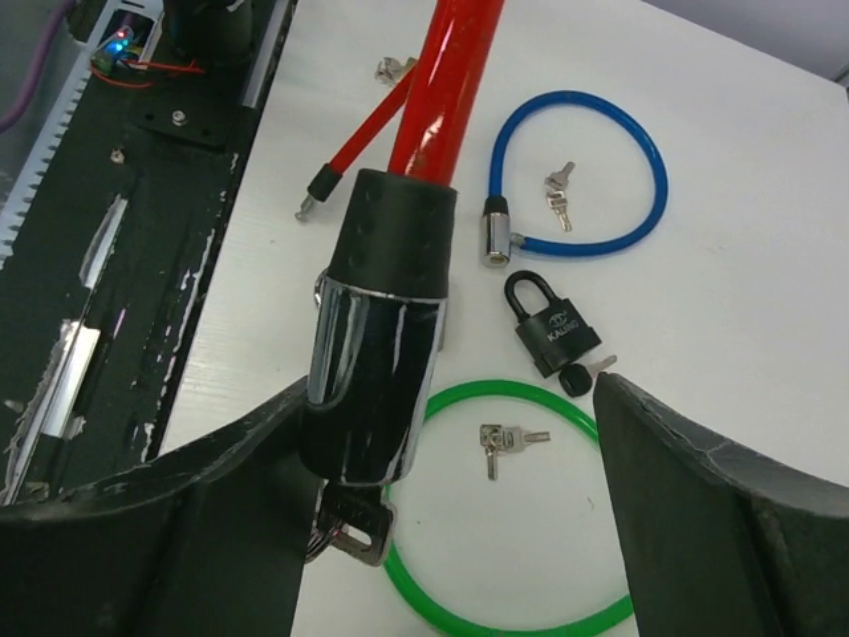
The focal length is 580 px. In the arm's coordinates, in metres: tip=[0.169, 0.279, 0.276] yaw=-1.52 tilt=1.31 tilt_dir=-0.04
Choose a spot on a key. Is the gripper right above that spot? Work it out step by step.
Key: at (576, 377)
Where the gripper would land: (330, 494)
Error right in the picture ≈ 0.186 m
Error up in the picture ≈ 0.098 m
Picture right, in the arm's axes = (cos(yaw), sin(yaw)) = (cos(-1.52), sin(-1.52)) = (0.051, -0.999)
Picture up, in the arm's axes = (-sin(yaw), cos(yaw)) = (0.999, 0.051)
Move = error right × picture right + error up × picture up = 0.186 × (0.051, -0.999) + 0.098 × (0.999, 0.051) = (0.107, -0.181) m
New position = tip + move = (0.169, 0.279) + (0.107, -0.181) = (0.276, 0.098) m
Length of the move = √(0.107² + (-0.181)²) = 0.210 m
Lined up (within 0.02 m)? 0.210 ≥ 0.02, so no
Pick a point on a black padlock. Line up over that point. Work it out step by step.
Black padlock: at (556, 332)
Where the gripper would land: (330, 494)
Error right in the picture ≈ 0.161 m
Error up in the picture ≈ 0.127 m
Picture right, in the arm's axes = (cos(yaw), sin(yaw)) = (cos(-1.52), sin(-1.52)) = (0.051, -0.999)
Picture up, in the arm's axes = (-sin(yaw), cos(yaw)) = (0.999, 0.051)
Move = error right × picture right + error up × picture up = 0.161 × (0.051, -0.999) + 0.127 × (0.999, 0.051) = (0.135, -0.154) m
New position = tip + move = (0.169, 0.279) + (0.135, -0.154) = (0.304, 0.125) m
Length of the move = √(0.135² + (-0.154)²) = 0.205 m
Lined up to begin with (within 0.02 m)? 0.205 ≥ 0.02, so no
